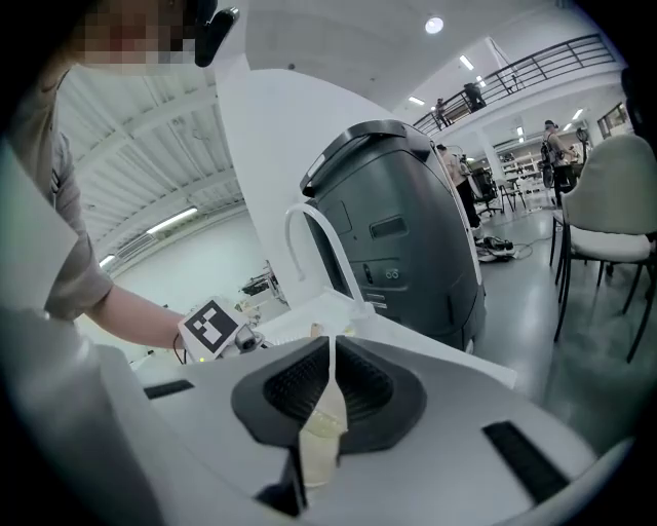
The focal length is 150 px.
i need the depth for the spot at pixel x=307, y=390
roughly 7.9 cm
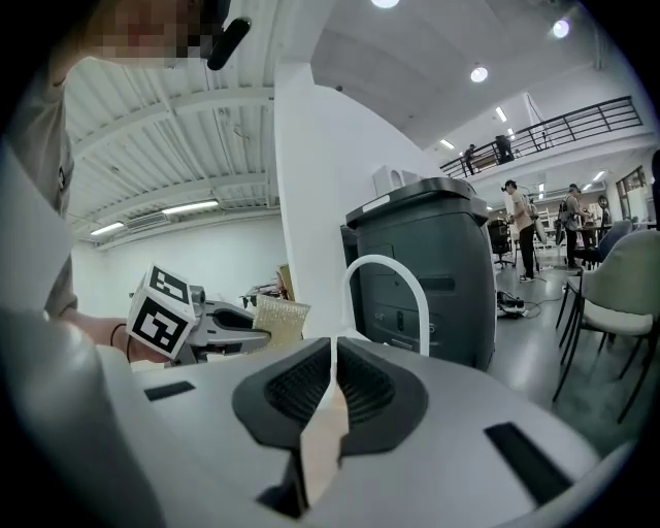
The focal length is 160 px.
i need the depth for the spot at pixel x=416, y=262
roughly 48.1 cm
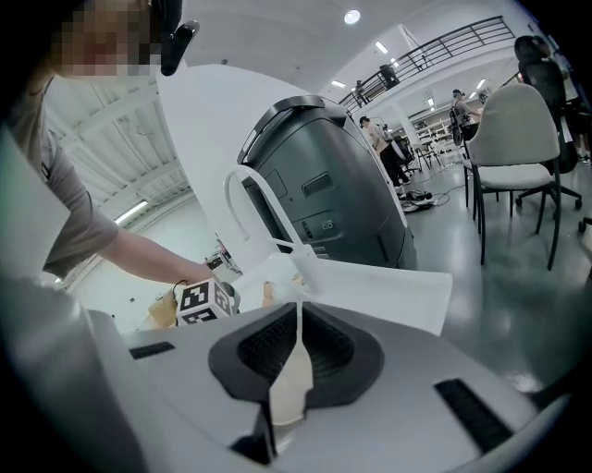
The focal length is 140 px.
i need the depth for the spot at pixel x=230, y=162
roughly 65.2 cm
